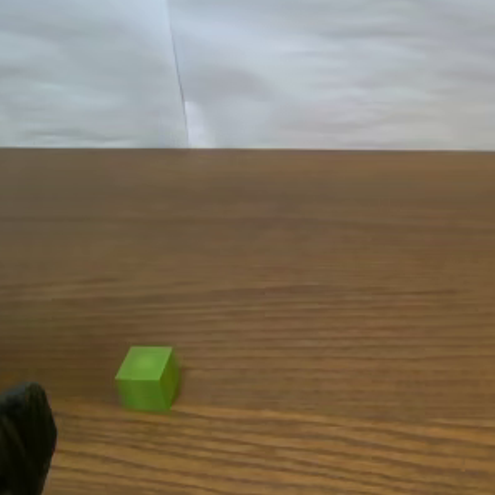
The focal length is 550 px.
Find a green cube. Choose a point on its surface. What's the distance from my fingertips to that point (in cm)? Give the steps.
Where the fingertips would meet: pixel (317, 415), depth ≈ 9.9 cm
Green cube: pixel (145, 380), depth ≈ 30.8 cm
Forward = object depth - fingertip depth = 30.8 - 9.9 = 20.9 cm
Right of the fingertips ≈ -9.6 cm
Down from the fingertips ≈ 4.5 cm
Total distance = sqrt(forward^2 + right^2 + down^2) = sqrt(20.9^2 + (-9.6)^2 + 4.5^2) = 23.4 cm
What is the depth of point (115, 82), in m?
0.625
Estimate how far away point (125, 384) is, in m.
0.312
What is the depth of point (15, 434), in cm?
8.7
